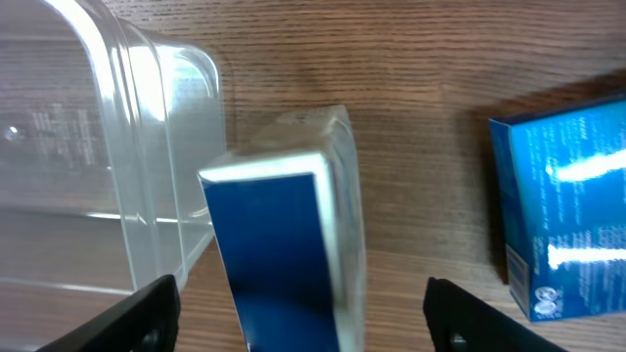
I need to move sideways to line up with the blue box @ (x=559, y=148), and the move is 11.0 centimeters to the right.
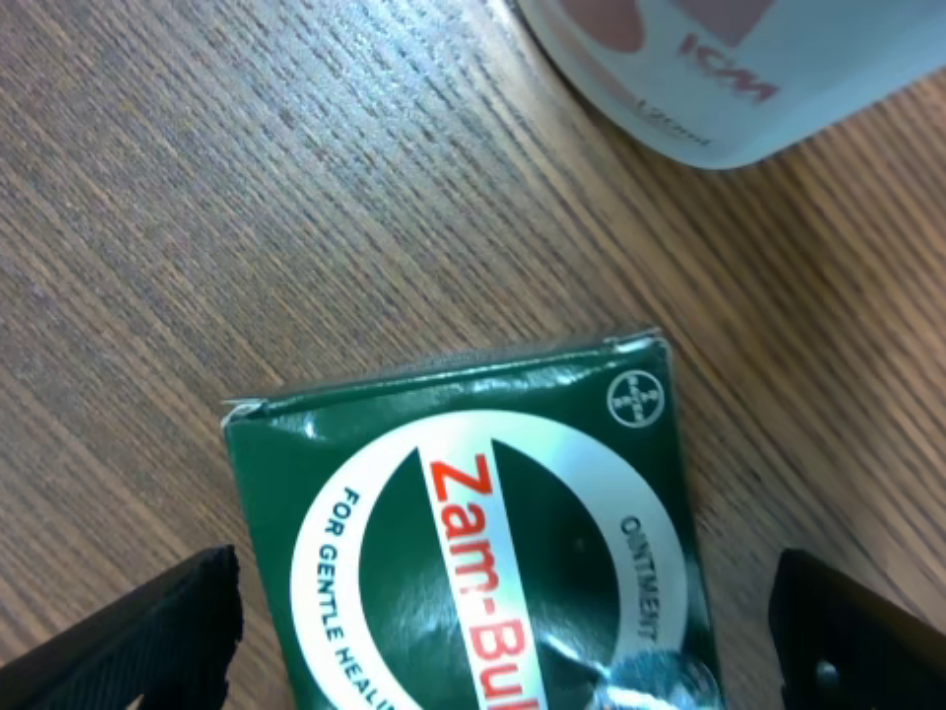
I need to move sideways to line up with the green square packet, and the move is 0.6 centimeters to the left.
